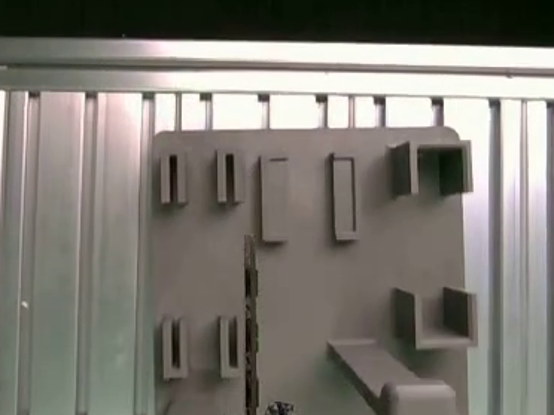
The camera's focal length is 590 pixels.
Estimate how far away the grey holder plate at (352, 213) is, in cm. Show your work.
True size ≈ 19.8 cm
Opposite edges: (154, 300), (468, 293)
Apparent size = √((468 - 154)² + (300 - 293)²) = 314 px
Depth = focal length × true size / apparent size = 590 × 19.8 / 314 = 37.2 cm
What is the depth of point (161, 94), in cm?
40.3
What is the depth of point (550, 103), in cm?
40.3
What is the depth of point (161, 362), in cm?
39.1
